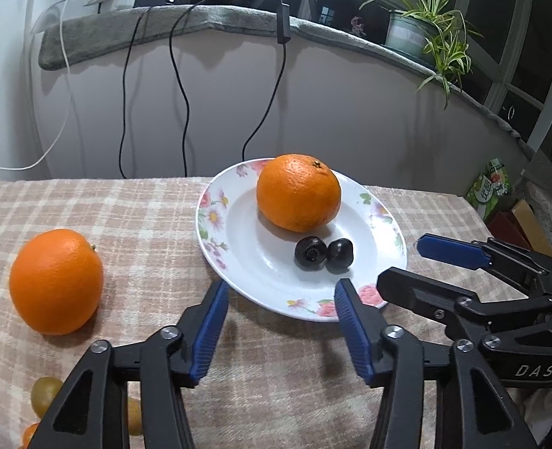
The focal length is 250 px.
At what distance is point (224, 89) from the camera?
351mm

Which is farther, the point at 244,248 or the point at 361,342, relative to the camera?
the point at 244,248

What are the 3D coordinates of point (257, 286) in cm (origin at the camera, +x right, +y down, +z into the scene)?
(-1.2, 3.9, 15.4)

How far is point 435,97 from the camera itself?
408mm

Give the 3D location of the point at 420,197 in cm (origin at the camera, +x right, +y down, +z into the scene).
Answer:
(22.4, -4.2, 34.0)

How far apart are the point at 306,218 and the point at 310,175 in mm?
33

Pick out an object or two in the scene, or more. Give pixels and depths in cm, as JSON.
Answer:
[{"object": "large orange", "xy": [298, 193], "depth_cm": 18.5}, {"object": "green carton", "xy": [489, 188], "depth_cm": 56.9}, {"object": "floral white plate", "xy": [258, 275], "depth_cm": 17.4}, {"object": "potted plant", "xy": [408, 34], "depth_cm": 35.6}]

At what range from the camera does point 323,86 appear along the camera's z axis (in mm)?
376

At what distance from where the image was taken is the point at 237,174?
22.6 cm

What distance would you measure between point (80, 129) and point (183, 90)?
0.214 metres

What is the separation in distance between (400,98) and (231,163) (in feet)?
1.189

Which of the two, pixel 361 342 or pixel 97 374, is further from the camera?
pixel 361 342

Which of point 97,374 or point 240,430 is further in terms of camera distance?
point 240,430

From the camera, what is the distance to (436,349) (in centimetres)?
6.7

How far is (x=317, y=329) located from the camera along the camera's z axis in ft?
0.541

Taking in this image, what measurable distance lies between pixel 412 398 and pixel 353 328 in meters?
0.042

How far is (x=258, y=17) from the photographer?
270 mm

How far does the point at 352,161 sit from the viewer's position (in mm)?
504
